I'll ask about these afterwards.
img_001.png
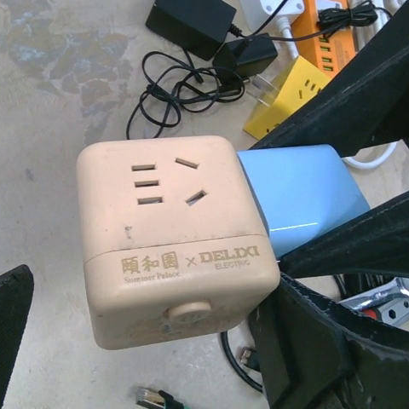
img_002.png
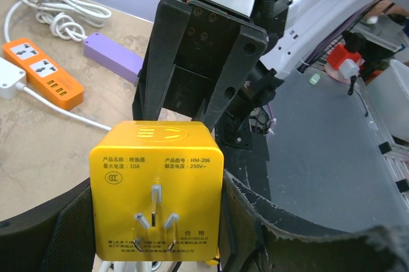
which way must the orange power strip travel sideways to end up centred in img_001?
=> Left
